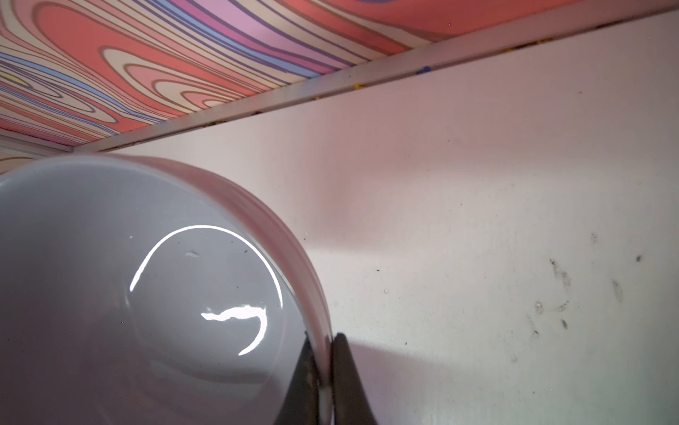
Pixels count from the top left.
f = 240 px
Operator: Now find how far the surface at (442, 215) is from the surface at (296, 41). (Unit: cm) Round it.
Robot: 21 centimetres
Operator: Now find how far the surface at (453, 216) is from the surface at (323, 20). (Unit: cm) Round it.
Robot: 20 centimetres
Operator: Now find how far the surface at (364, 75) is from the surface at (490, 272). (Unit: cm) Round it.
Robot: 21 centimetres
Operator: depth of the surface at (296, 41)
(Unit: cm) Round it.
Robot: 24 centimetres
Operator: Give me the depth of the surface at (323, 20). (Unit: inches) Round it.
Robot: 8 inches
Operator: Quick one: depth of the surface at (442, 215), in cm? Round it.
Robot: 19 centimetres
